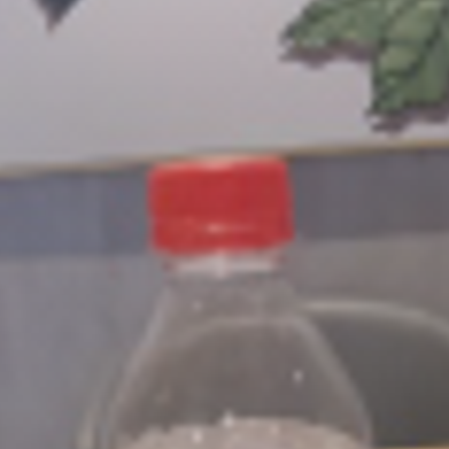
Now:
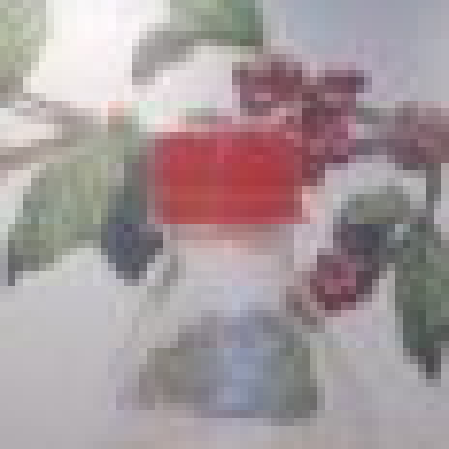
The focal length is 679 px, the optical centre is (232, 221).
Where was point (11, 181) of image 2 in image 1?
out of view
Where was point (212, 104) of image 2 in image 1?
out of view
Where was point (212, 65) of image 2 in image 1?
out of view
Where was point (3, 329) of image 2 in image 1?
out of view
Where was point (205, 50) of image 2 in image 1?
out of view
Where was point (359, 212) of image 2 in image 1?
out of view
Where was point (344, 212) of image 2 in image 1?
out of view
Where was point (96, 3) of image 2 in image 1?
out of view
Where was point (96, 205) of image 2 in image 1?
out of view
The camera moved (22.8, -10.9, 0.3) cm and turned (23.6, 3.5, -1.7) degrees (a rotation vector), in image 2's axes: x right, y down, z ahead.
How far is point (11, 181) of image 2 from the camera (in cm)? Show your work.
Same point in image 1: out of view, so can't triangulate
Depth by eye ~ 130.9 cm
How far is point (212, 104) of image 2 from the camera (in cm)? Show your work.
Same point in image 1: out of view, so can't triangulate
Depth by eye ~ 141.7 cm
